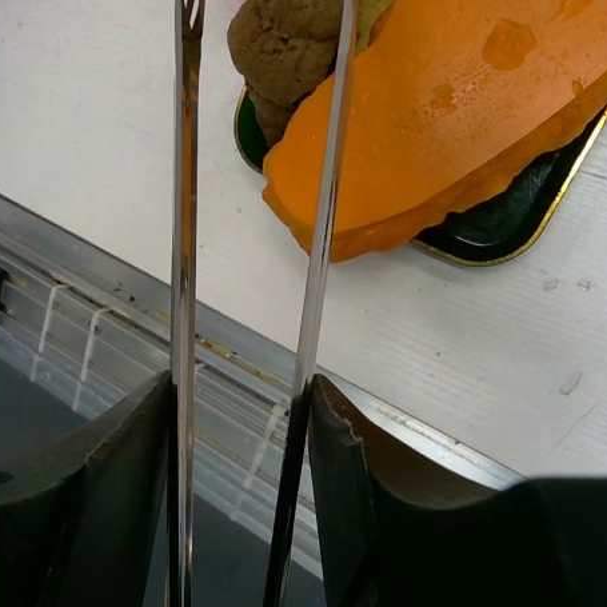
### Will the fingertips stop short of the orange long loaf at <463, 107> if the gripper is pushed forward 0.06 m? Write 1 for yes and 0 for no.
1

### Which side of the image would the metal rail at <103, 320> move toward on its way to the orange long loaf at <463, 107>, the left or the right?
right

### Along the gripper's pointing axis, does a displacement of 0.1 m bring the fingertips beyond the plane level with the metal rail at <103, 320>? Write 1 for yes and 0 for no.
0

